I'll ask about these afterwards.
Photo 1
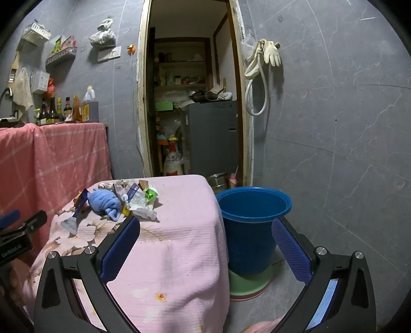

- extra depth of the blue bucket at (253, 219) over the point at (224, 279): 10.9 centimeters
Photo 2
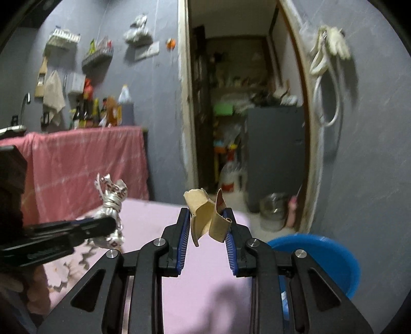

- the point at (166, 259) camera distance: 6.9 centimeters
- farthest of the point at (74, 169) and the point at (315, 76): the point at (315, 76)
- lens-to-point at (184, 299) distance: 15.0 centimeters
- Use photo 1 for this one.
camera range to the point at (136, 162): 93.5 centimeters
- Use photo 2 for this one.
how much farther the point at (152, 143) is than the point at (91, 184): 40.0 centimeters
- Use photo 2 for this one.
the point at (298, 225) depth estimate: 85.7 centimeters
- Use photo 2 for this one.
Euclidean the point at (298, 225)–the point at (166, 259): 106.4 centimeters
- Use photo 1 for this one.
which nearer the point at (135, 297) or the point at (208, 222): the point at (135, 297)
